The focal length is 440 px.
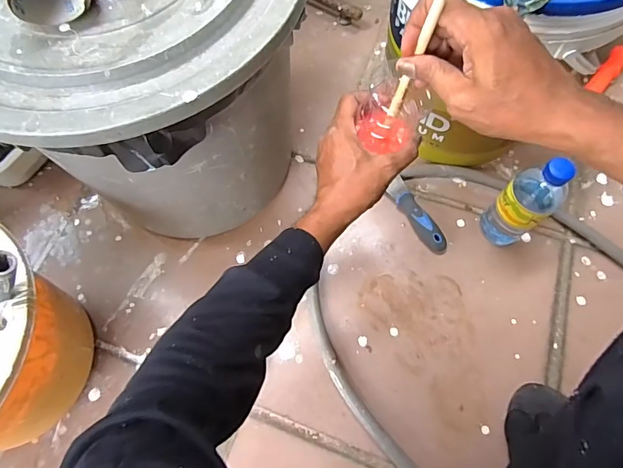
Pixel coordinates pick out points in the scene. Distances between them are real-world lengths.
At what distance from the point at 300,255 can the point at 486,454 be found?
16.86 inches

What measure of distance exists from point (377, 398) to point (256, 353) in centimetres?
34.3

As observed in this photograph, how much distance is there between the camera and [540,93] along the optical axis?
0.946 feet

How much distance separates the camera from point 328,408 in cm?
65.9

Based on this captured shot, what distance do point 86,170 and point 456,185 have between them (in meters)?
0.576

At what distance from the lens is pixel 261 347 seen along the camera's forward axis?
0.378 meters

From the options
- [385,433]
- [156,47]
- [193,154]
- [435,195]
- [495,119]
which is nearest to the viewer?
[495,119]

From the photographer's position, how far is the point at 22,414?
1.694 ft

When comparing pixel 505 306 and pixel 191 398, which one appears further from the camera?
pixel 505 306

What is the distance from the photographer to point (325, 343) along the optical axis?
0.681 m

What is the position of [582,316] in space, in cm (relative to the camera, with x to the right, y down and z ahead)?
(40.4, 11.8, 68.7)

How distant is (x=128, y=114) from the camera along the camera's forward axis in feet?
1.159

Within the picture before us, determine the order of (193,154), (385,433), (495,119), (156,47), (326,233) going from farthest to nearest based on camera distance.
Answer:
(385,433) > (193,154) > (326,233) > (156,47) > (495,119)

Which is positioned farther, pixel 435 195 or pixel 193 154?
pixel 435 195

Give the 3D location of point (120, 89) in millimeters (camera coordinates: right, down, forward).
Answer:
(-169, -129, 372)

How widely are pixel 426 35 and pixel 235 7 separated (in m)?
0.184

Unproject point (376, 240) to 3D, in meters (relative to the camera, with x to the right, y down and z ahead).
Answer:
(0.107, 0.006, 0.735)

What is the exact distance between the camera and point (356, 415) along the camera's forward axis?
0.642 metres

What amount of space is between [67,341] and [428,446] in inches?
19.58

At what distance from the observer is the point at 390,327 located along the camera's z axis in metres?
0.689

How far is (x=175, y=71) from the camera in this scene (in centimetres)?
37.4

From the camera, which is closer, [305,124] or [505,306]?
[505,306]

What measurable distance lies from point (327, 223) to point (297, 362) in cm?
31.9
